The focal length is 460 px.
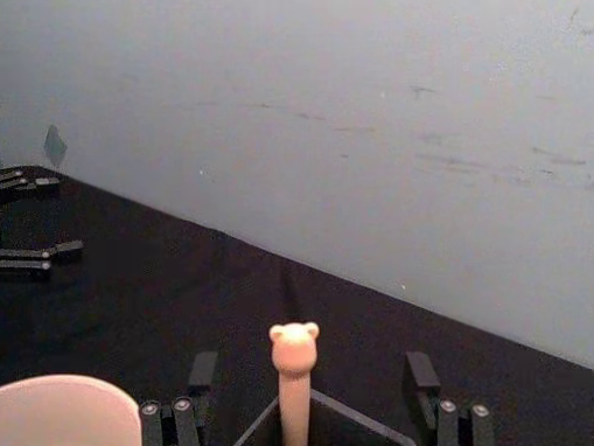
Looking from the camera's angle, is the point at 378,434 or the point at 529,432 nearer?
the point at 378,434

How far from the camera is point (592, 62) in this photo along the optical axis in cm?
34.0

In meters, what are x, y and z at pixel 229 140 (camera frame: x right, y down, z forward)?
(-0.083, -0.101, 0.560)

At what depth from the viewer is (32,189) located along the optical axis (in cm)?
38.0

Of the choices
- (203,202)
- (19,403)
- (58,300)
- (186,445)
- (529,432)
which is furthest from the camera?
(203,202)

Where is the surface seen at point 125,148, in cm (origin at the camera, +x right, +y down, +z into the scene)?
(-25.4, -11.0, 67.4)

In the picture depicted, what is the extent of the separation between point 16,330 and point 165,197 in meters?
0.286

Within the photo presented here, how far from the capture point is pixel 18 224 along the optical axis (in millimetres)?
627

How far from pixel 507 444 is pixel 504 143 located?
0.240m

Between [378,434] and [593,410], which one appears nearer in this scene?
[378,434]

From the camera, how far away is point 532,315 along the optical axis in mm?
437

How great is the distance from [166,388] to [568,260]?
36.0 cm

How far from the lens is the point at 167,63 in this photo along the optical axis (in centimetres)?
56.8

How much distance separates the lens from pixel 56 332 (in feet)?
1.414

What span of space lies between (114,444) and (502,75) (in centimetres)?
39.1

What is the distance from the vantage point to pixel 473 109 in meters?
0.397

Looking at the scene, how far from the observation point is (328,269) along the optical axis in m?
0.551

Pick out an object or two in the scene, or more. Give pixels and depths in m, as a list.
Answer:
- dark holder (322, 440): 0.218 m
- stirring spoon (294, 391): 0.195 m
